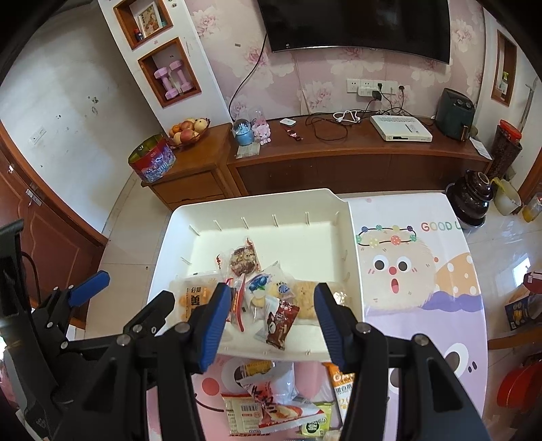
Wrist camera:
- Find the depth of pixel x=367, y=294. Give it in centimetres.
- 29.7 centimetres.
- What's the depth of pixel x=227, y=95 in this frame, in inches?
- 41.2 inches.
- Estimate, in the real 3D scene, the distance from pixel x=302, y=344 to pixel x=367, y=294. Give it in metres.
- 0.129 metres.
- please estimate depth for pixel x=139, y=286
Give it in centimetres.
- 120.6 centimetres.
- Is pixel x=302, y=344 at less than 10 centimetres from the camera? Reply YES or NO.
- NO.
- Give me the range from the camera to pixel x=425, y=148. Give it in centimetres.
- 82.3 centimetres.
